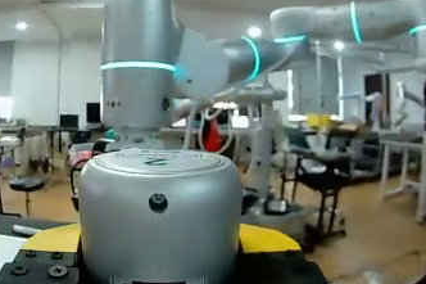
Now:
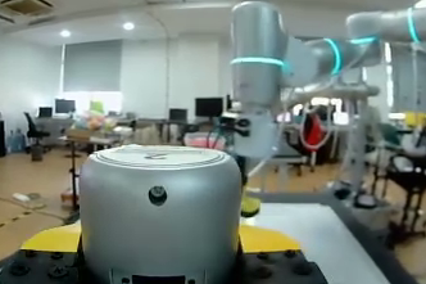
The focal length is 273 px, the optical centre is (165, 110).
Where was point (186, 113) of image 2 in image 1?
[77, 119]
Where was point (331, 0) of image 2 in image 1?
[235, 4]
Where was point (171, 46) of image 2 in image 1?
[63, 48]
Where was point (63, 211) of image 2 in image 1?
out of view
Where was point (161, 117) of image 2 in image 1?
[51, 124]
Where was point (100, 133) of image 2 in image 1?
out of view
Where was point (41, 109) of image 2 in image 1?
out of view
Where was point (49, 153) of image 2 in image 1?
out of view
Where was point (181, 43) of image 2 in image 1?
[74, 45]
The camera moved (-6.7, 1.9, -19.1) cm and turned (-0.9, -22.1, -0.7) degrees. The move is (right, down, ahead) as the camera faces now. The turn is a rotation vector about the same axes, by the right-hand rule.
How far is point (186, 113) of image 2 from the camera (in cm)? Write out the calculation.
Match in image 1: (77, 119)
Lens distortion: small
Without the rotation = (77, 119) rotated by (0.9, 22.1, 0.7) degrees = (185, 114)
Disparity in x = 185 − 186 = -1 px, too small to triangulate
Depth by eye ≈ 510.2 cm
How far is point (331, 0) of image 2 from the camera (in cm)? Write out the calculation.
Match in image 1: (235, 4)
Lens distortion: too large to triangulate
Depth by eye ≈ 324.1 cm
